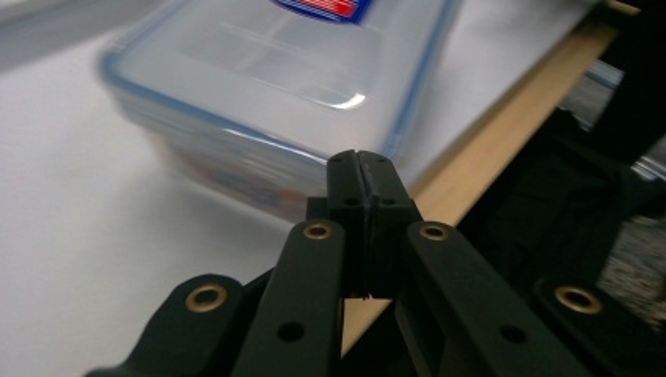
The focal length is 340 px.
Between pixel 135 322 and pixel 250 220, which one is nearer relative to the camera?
pixel 135 322

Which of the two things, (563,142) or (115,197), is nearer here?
(115,197)

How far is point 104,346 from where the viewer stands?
13.7 cm

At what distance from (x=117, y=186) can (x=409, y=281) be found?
165 mm

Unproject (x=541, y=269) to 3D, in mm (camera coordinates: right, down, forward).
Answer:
(139, 54, 226)

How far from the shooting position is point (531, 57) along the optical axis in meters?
0.29

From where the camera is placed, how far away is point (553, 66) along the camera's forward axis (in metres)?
0.30

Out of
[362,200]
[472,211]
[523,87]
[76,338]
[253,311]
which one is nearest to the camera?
[253,311]

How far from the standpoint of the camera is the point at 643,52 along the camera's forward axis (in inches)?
14.16

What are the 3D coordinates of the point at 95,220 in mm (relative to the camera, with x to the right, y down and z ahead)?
(-117, 16, 166)

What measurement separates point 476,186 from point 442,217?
0.127 ft

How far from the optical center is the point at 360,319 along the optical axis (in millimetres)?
167

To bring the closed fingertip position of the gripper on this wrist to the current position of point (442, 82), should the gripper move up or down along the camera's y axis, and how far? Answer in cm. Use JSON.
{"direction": "up", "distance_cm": 8.1}

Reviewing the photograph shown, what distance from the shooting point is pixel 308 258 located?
0.07 metres

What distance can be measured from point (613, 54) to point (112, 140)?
1.584ft

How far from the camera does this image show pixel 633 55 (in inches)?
14.38

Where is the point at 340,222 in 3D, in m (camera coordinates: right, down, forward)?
(0.002, 0.008, 0.085)

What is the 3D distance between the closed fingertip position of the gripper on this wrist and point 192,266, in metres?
0.10

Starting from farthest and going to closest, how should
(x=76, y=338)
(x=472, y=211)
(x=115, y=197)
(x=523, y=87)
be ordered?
1. (x=523, y=87)
2. (x=472, y=211)
3. (x=115, y=197)
4. (x=76, y=338)

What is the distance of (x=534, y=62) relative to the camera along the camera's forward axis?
0.28 metres

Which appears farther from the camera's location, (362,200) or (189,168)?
(189,168)

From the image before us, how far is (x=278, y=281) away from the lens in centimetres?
6.2

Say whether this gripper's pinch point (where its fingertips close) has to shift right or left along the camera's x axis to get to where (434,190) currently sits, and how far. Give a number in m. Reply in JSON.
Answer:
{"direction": "right", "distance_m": 0.054}

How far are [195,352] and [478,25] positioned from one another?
0.34 meters

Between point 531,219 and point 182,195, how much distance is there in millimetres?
233

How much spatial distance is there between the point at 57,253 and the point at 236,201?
0.08 metres

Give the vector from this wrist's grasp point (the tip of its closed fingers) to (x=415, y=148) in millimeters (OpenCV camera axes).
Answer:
(42, -27, 102)
